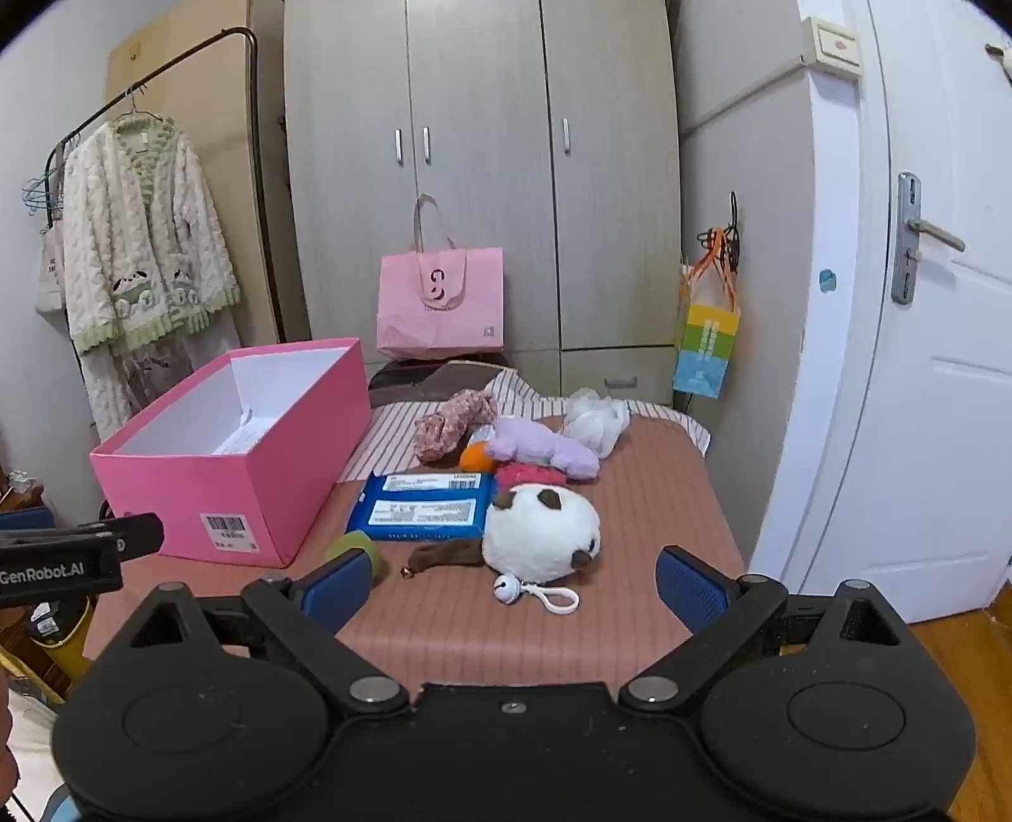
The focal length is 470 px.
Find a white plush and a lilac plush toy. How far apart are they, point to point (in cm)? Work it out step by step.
White plush: pixel (532, 540), depth: about 30.7 cm
Lilac plush toy: pixel (522, 441), depth: about 41.9 cm
Gap in the image plane: about 6.8 cm
Depth gap = 41.9 - 30.7 = 11.2 cm
Straight-line distance = sqrt(gap in the image plane^2 + depth gap^2) = sqrt(6.8^2 + 11.2^2) = 13.1 cm
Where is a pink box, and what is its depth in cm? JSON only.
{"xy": [237, 458], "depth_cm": 29.3}
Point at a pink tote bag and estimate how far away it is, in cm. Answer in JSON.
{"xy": [441, 301], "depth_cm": 109.2}
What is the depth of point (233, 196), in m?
1.099
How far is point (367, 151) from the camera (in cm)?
99.9
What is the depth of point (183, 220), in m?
0.971
